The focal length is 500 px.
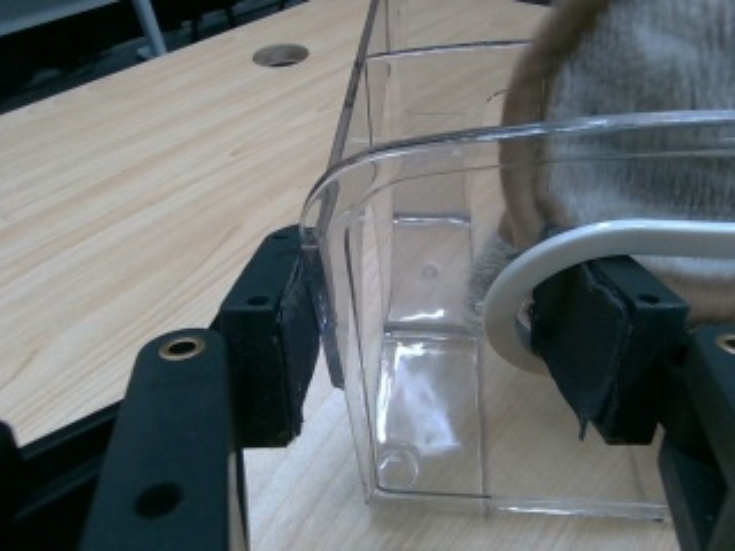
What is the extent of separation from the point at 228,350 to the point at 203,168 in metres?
0.275

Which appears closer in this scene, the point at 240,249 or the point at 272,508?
the point at 272,508

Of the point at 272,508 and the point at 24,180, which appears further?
the point at 24,180

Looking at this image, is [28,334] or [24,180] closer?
[28,334]

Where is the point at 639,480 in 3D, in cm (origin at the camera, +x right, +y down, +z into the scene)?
(9.4, 7.1, 16.6)

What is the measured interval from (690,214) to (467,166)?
41 mm

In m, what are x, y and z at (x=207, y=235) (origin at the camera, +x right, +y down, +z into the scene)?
(-0.088, -0.022, 0.282)

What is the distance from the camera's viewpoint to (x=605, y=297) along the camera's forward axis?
0.249 feet

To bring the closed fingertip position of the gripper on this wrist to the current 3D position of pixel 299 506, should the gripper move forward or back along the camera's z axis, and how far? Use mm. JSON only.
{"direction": "forward", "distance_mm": 70}

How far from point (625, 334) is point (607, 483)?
0.122 meters

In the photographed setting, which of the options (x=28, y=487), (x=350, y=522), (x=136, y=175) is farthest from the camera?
(x=136, y=175)

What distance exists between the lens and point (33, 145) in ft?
1.190

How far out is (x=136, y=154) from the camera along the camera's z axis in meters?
0.345

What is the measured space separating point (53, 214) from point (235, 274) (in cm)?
13.1

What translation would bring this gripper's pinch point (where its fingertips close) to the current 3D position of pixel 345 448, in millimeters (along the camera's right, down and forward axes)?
(-19, 71, 83)

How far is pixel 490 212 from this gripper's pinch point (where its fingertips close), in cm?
2.3

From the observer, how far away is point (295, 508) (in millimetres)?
177

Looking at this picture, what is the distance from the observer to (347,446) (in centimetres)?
19.1

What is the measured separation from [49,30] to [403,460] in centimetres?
234.6

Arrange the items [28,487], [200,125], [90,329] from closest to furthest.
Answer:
[28,487]
[90,329]
[200,125]

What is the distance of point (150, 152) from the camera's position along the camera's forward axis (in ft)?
1.139

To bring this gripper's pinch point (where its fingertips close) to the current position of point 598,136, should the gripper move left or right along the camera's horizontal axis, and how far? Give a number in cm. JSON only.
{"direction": "right", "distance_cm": 2.6}

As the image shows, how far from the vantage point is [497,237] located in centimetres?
9.1

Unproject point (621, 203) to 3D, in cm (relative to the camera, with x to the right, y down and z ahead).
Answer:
(4.4, -1.3, 8.4)

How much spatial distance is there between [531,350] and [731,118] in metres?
0.052

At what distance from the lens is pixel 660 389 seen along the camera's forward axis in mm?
75

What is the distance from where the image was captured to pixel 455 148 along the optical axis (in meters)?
0.081
